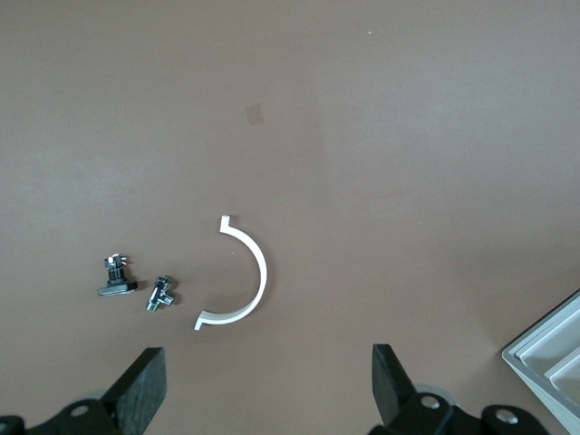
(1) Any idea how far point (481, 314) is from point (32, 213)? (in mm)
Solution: ~761 mm.
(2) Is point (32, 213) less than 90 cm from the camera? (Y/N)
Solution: Y.
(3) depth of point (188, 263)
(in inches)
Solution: ~22.8 in.
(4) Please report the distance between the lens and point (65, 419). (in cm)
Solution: ~10.0 cm.
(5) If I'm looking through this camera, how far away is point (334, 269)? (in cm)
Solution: ~57.3 cm.
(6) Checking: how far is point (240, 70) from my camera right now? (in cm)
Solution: ~54.2 cm.
